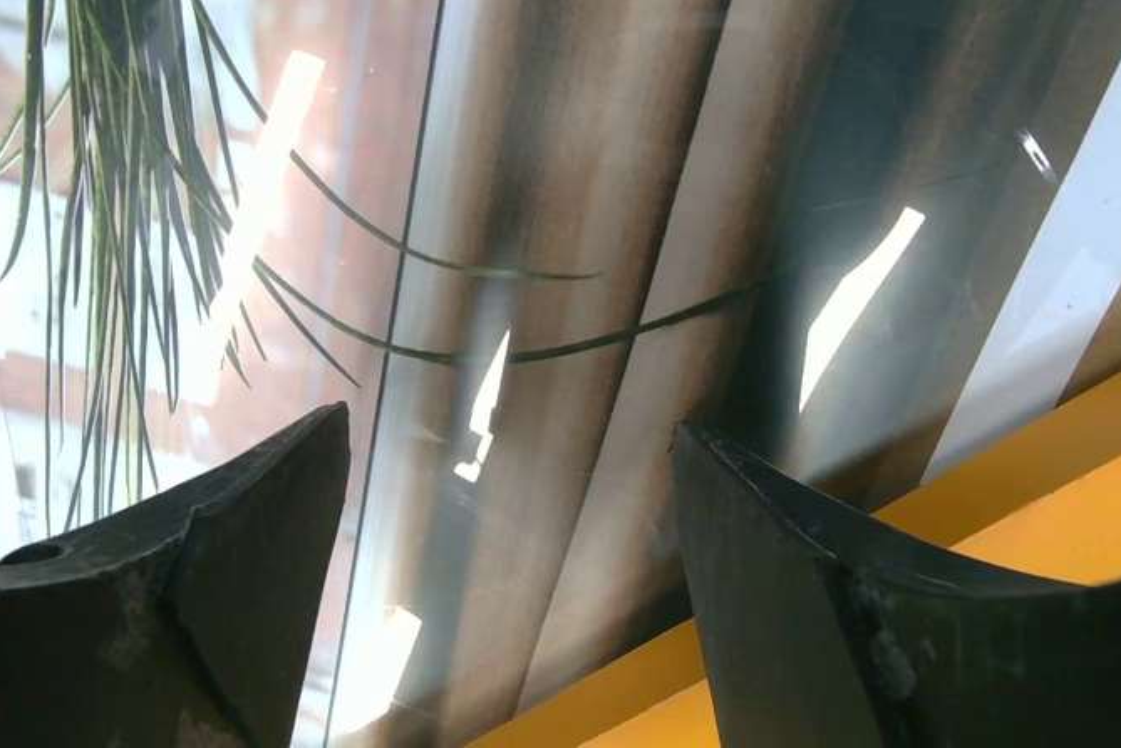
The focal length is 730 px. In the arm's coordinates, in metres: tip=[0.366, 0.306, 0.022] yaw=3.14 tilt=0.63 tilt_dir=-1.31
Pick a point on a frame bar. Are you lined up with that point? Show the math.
Frame bar: at (1079, 480)
Spot straight below the gripper: (514, 416)
Error right in the picture ≈ 0.102 m
Error up in the picture ≈ 0.002 m
Picture right, in the arm's axes = (cos(yaw), sin(yaw)) = (cos(3.14), sin(3.14)) = (-1.000, 0.002)
Picture up, in the arm's axes = (-sin(yaw), cos(yaw)) = (-0.002, -1.000)
Move = error right * picture right + error up * picture up = 0.102 * (-1.000, 0.002) + 0.002 * (-0.002, -1.000) = (-0.102, -0.002) m
New position = tip + move = (0.366, 0.306) + (-0.102, -0.002) = (0.264, 0.304) m
Length of the move = sqrt((-0.102)^2 + (-0.002)^2) = 0.102 m
Lined up (within 0.02 m)? 0.102 >= 0.02, so no
